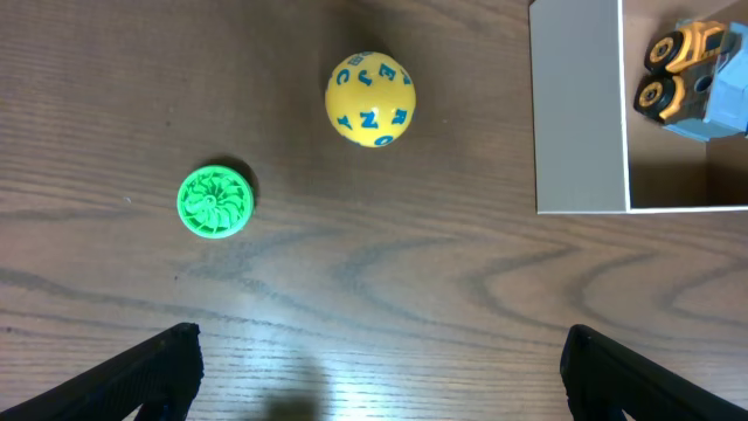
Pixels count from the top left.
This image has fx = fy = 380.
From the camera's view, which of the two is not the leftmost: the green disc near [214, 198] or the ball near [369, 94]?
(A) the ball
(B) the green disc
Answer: A
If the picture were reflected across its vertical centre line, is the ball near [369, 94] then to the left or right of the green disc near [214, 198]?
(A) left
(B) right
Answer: A
